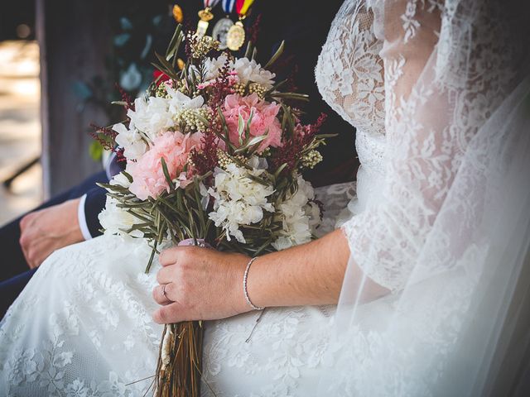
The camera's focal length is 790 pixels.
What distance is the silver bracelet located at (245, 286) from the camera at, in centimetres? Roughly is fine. ~94 cm
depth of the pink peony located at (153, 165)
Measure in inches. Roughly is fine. ~36 in
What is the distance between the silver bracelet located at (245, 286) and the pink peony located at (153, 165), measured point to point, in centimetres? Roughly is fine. ~18 cm
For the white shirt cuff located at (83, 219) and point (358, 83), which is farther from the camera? the white shirt cuff located at (83, 219)
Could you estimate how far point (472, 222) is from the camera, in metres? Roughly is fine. ~0.81 m
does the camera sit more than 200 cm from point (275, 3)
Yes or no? no
